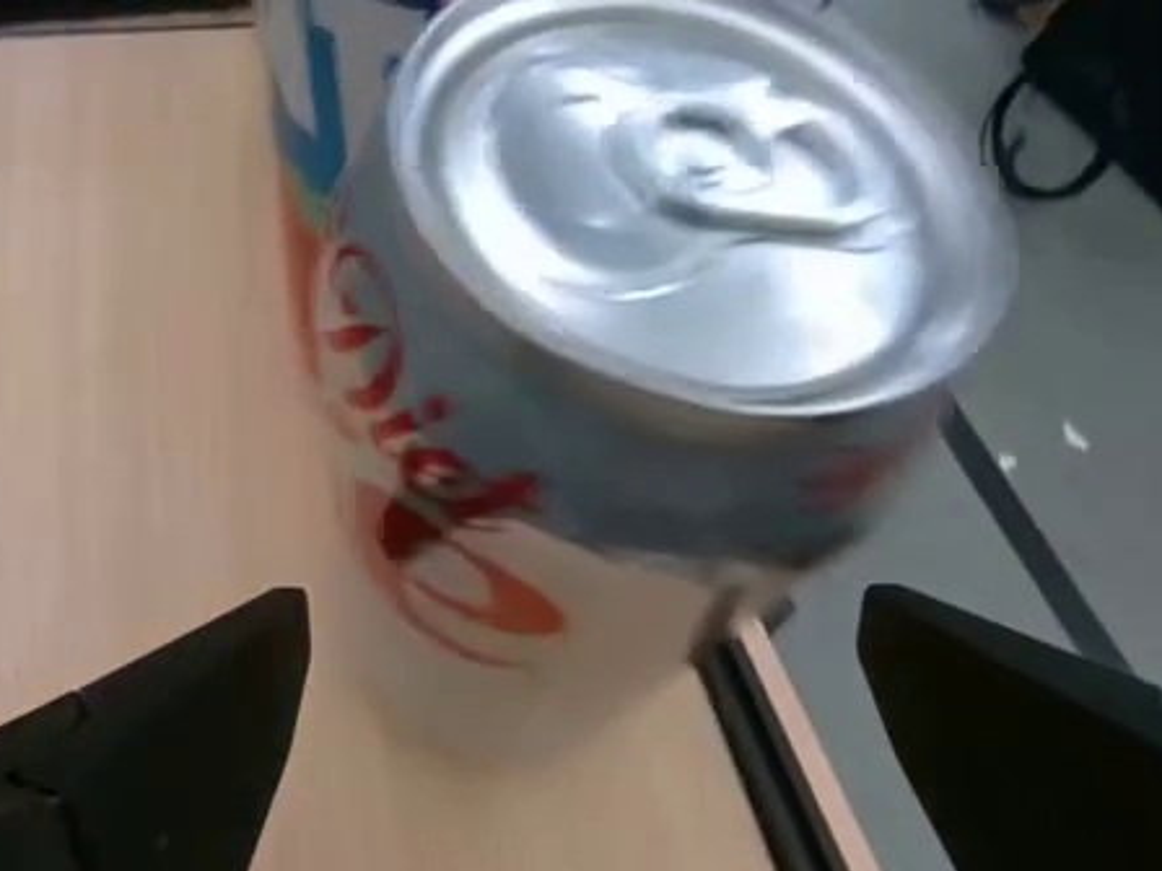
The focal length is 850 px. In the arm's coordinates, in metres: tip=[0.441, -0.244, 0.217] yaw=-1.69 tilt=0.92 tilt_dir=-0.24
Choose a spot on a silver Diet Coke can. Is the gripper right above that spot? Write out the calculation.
Silver Diet Coke can: at (662, 286)
Going straight down, the gripper lands at: (597, 616)
Gap right in the image ≈ -0.004 m
Gap up in the image ≈ 0.012 m
Image right, in the arm's axes = (cos(yaw), sin(yaw)) = (cos(-1.69), sin(-1.69)) = (-0.119, -0.993)
Image up, in the arm's axes = (-sin(yaw), cos(yaw)) = (0.993, -0.119)
Move = gap right × image right + gap up × image up = -0.004 × (-0.119, -0.993) + 0.012 × (0.993, -0.119) = (0.012, 0.003) m
Target = tip + move = (0.441, -0.244) + (0.012, 0.003) = (0.453, -0.241) m
Distance to move = √(0.012² + 0.003²) = 0.012 m
Lined up (within 0.02 m)? 0.012 < 0.02, so yes
